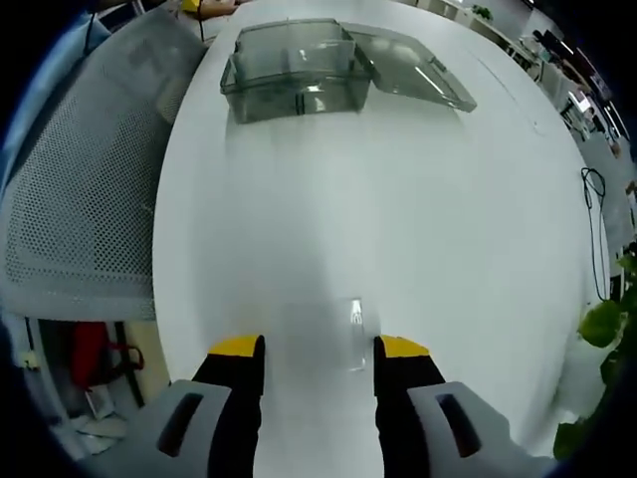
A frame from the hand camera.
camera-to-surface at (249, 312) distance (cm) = 12.2
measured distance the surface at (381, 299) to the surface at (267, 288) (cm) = 7.1
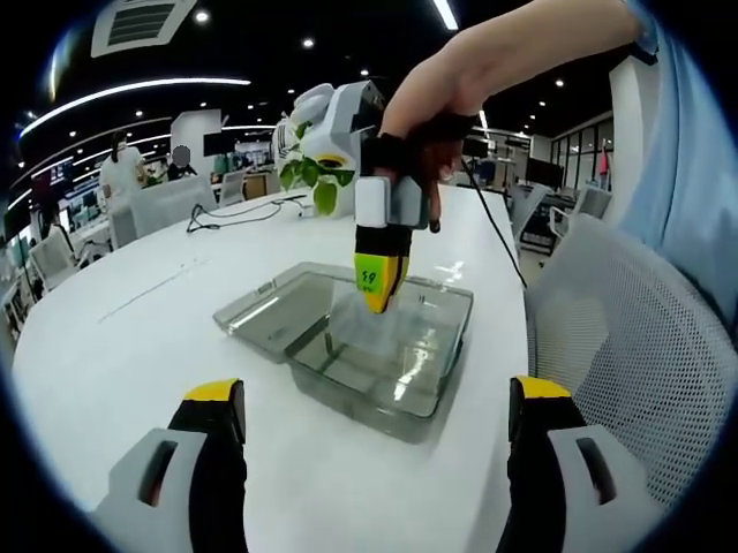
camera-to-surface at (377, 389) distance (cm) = 18.8
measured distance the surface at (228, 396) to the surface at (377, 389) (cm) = 13.7
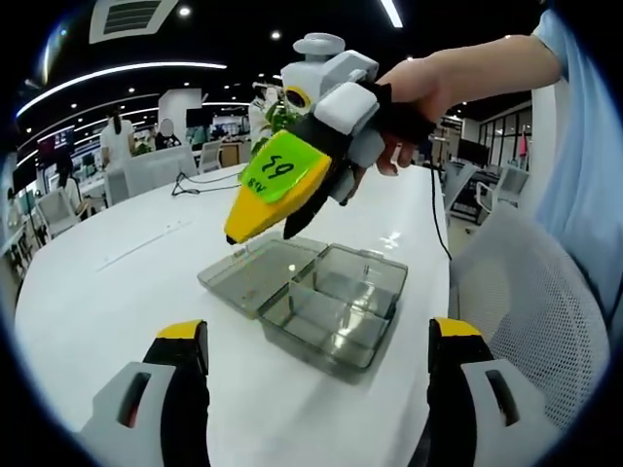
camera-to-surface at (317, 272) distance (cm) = 27.2
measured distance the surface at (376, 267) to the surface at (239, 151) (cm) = 426.1
